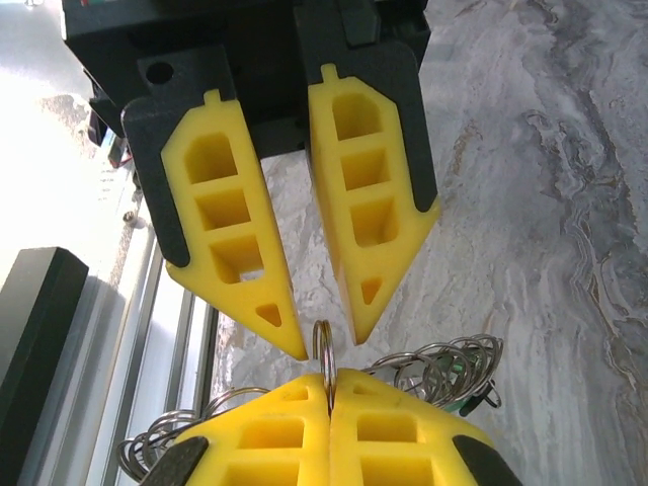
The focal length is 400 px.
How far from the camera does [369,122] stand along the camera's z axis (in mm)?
96

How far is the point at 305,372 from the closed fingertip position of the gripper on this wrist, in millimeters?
165

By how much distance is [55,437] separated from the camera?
0.240 metres

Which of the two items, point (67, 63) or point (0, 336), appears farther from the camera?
point (67, 63)

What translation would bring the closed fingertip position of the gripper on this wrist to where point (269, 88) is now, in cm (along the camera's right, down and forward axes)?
(-1.8, -8.1, 2.4)

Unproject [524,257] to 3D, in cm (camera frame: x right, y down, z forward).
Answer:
(14.4, 1.0, 28.4)

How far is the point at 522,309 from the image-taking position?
0.264 m

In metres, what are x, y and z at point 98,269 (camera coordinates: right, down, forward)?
(-0.174, 0.020, 0.302)

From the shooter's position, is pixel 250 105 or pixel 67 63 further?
pixel 67 63

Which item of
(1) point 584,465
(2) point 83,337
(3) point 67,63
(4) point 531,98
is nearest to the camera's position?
(1) point 584,465

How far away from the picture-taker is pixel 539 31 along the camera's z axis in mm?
429

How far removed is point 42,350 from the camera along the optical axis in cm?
24.3

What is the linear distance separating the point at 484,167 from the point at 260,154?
0.246 metres

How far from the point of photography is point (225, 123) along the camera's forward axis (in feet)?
0.292

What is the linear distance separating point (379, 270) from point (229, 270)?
3.7cm

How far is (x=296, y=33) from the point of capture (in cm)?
10.0

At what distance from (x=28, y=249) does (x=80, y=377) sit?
0.310 ft

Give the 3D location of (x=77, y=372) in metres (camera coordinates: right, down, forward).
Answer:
(-0.165, 0.086, 0.261)

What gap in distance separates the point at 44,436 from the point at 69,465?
2.6cm

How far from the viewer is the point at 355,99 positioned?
0.092 metres

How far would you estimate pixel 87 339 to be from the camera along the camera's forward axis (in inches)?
10.72

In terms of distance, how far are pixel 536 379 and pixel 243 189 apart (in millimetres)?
231

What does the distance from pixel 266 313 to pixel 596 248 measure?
0.934 ft

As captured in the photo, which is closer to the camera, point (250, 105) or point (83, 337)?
point (250, 105)

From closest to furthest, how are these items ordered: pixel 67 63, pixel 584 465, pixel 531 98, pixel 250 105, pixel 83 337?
pixel 250 105 → pixel 584 465 → pixel 83 337 → pixel 531 98 → pixel 67 63

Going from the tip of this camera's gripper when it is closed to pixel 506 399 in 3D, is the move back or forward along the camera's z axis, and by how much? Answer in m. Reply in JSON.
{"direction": "forward", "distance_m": 0.142}

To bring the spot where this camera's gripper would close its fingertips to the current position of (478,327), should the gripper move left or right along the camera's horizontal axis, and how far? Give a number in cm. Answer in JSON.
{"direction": "right", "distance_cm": 10.0}
